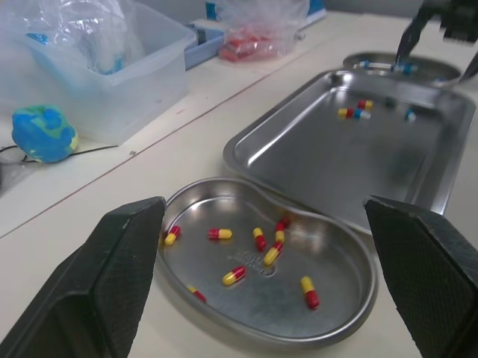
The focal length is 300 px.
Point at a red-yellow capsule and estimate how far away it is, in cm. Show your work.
Position in the image: (175, 231)
Endpoints: (166, 244), (178, 227)
Apparent size = √((178 − 166)² + (244 − 227)²) = 21 px
Actual size ≈ 1.8 cm
Distance = focal length × actual size ÷ apparent size = 300 × 1.8 ÷ 21 = 25.7 cm
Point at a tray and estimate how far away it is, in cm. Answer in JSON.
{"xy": [264, 307], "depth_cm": 20.3}
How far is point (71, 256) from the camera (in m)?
0.064
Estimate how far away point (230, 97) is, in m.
0.453
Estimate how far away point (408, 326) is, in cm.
7.5
